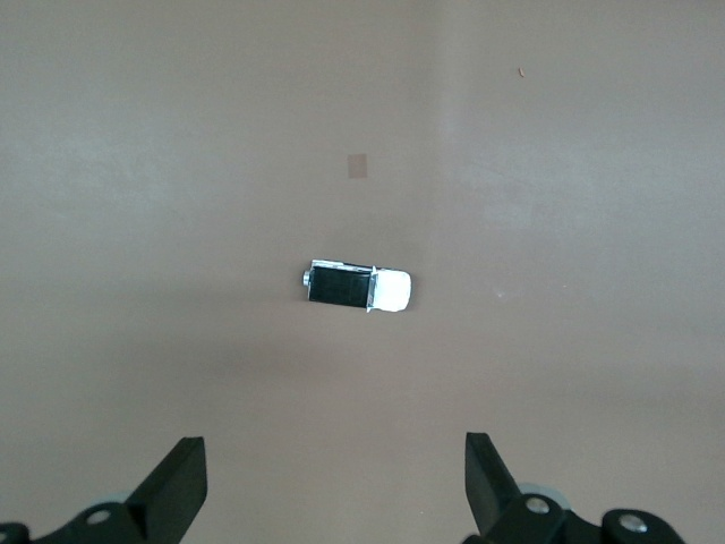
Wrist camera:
Q1. In the actual world, the point at [597, 442] is how far from the point at [432, 425]?
Options: 22.6 cm | 42.4 cm
A1. 22.6 cm

Q2. Tell me how far it is between the point at [466, 430] and the point at [16, 398].
Options: 121.3 cm | 61.4 cm
A2. 61.4 cm

Q3. What's the distance to the point at [597, 442] from the camera position?
Options: 30.7 cm | 59.0 cm
A3. 59.0 cm

Q4. the depth at the point at [16, 398]?
Options: 59.5 cm | 109.4 cm | 201.0 cm | 369.3 cm
A4. 59.5 cm

Q5. What's the z-distance of the point at [333, 126] from the camera?
Options: 31.3 cm | 55.2 cm | 17.8 cm
A5. 55.2 cm

Q6. Give me the range from the camera to the point at [466, 430].
Options: 412.9 cm | 59.1 cm | 112.9 cm | 215.9 cm
A6. 59.1 cm

Q7. What is the true 3D distance from the point at [333, 126] to the point at [367, 508]?
Options: 51.5 cm | 100.8 cm
A7. 51.5 cm

